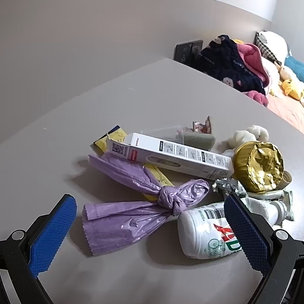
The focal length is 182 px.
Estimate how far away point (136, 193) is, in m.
0.22
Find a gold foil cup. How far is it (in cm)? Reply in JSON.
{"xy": [261, 166], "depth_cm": 20.7}
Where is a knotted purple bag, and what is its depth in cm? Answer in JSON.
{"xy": [138, 206], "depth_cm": 18.0}
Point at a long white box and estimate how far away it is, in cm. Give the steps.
Position in the image: (167, 155)
Opposite edges: (166, 169), (173, 142)
Apparent size = sqrt((173 - 166)^2 + (169 - 142)^2) = 28 px
True size: about 3.5 cm
Distance = focal length * true size / apparent size = 182 * 3.5 / 28 = 22.8 cm
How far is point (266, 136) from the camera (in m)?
0.26
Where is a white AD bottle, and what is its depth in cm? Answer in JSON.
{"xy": [205, 233], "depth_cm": 15.6}
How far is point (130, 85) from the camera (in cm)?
38.3
